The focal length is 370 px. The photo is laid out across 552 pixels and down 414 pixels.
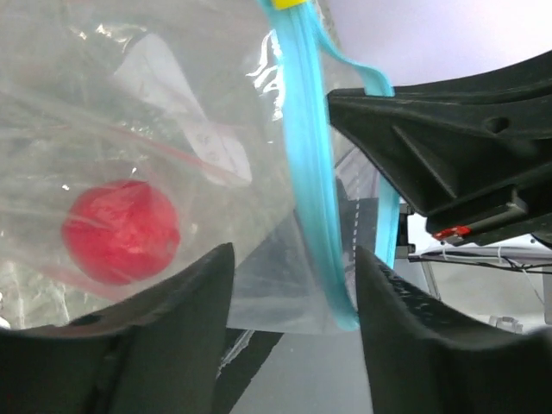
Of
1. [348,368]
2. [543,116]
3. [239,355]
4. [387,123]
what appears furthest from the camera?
[348,368]

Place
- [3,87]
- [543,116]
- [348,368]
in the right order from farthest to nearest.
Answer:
[348,368] > [3,87] > [543,116]

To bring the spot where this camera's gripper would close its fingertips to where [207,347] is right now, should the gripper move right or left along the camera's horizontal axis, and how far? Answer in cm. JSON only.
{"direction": "left", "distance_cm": 3.0}

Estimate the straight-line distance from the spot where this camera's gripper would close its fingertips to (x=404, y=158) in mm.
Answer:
79

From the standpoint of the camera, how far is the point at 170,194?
1.276ft

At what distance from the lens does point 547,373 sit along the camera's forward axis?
1.49 inches

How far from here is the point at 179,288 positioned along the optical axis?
0.334ft

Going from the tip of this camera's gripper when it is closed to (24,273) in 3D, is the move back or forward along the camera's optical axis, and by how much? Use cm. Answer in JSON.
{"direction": "forward", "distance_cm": 14.9}

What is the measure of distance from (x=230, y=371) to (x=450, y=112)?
377mm

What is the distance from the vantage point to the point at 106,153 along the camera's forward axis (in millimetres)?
345

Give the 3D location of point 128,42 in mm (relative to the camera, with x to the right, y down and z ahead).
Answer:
(-139, -155, 365)

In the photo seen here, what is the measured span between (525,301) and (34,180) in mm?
967

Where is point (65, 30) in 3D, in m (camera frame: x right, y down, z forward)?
(-0.174, -0.147, 0.326)

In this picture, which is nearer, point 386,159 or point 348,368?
point 386,159

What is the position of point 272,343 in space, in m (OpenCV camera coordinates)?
(-0.003, 0.175, 0.478)

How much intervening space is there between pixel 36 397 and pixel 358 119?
15.7cm

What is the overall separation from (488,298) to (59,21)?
39.35 inches

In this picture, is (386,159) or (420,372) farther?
(386,159)

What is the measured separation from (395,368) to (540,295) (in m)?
0.811

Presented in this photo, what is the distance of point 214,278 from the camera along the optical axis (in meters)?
0.128

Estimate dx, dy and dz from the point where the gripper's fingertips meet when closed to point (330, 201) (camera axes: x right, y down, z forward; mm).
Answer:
(13, -20, -13)

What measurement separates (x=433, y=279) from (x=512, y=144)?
0.857m

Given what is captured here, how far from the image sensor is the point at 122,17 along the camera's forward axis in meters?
0.362

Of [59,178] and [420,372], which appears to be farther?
[59,178]

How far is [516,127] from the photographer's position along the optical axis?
136 millimetres

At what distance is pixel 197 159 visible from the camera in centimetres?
41.5

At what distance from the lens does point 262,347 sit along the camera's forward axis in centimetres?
46.4
